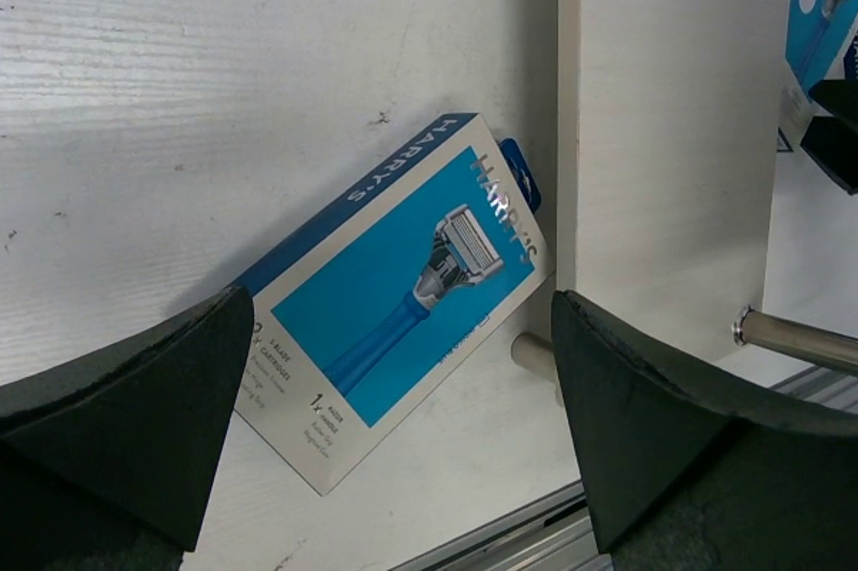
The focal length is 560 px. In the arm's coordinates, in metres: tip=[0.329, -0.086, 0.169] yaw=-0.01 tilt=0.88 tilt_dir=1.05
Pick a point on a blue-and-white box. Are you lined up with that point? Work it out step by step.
Blue-and-white box: pixel (379, 296)
Where the gripper would land, going straight down: (257, 228)
Gap right in the picture: about 0.051 m
Gap up in the picture: about -0.033 m
Picture right, in the arm's axes = (cos(yaw), sin(yaw)) = (cos(-0.01), sin(-0.01)) = (1.000, -0.010)
Picture up, in the arm's axes = (-sin(yaw), cos(yaw)) = (0.010, 1.000)
Move = gap right * picture right + gap up * picture up = 0.051 * (1.000, -0.010) + (-0.033) * (0.010, 1.000) = (0.051, -0.034) m
New position = tip + move = (0.329, -0.086) + (0.051, -0.034) = (0.380, -0.120) m
Length of the move = sqrt(0.051^2 + (-0.034)^2) = 0.061 m
Lined up (within 0.02 m)? 0.061 >= 0.02, so no
